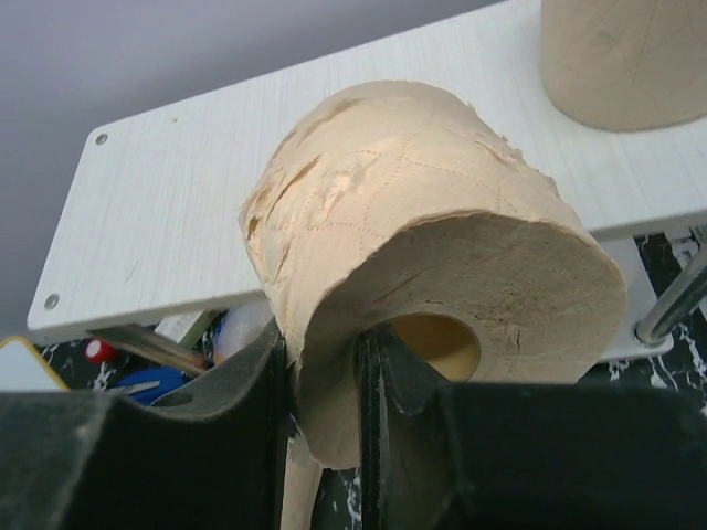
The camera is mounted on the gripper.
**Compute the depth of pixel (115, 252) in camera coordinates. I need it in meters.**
0.31 meters

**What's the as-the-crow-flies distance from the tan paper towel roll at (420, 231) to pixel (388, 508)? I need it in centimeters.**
6 centimeters

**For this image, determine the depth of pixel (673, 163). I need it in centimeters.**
22 centimeters

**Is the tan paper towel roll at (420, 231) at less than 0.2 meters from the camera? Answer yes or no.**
yes

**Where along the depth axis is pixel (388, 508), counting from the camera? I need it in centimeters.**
8 centimeters

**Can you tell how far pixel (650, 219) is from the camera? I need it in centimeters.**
21 centimeters

